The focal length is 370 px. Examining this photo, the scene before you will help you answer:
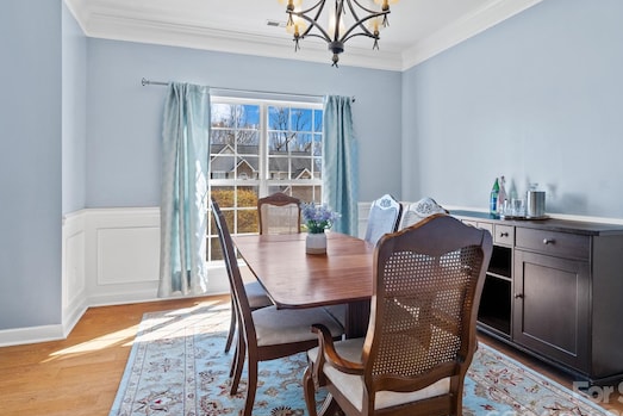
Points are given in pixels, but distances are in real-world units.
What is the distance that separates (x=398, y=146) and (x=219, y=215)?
131 inches

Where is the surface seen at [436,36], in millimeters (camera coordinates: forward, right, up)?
(3863, 1316, 1809)

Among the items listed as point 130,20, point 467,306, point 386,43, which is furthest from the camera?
point 386,43

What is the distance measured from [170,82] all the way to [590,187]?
3610 mm

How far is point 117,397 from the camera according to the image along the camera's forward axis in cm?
206

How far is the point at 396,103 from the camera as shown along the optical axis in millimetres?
4561

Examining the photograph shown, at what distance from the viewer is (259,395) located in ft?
6.81

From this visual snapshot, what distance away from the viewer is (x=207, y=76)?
12.5 feet

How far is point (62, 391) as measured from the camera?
7.06 feet

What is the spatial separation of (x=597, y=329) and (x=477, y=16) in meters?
2.74

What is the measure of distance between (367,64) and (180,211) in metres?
2.70

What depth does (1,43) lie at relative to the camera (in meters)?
2.66

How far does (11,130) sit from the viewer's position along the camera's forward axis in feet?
8.88

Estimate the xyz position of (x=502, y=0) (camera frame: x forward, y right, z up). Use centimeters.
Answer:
(306, 160, 174)

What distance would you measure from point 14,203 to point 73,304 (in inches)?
38.0

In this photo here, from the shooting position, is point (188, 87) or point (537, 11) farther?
point (188, 87)

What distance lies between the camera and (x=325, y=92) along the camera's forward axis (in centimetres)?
425

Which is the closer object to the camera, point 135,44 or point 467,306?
point 467,306

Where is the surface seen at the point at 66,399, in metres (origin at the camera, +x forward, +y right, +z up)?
(2.07, -1.33, -1.04)

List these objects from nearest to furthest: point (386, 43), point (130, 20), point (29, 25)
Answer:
point (29, 25), point (130, 20), point (386, 43)

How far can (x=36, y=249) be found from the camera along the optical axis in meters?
2.79

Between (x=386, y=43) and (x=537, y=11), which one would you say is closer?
(x=537, y=11)

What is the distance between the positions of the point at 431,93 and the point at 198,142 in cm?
257
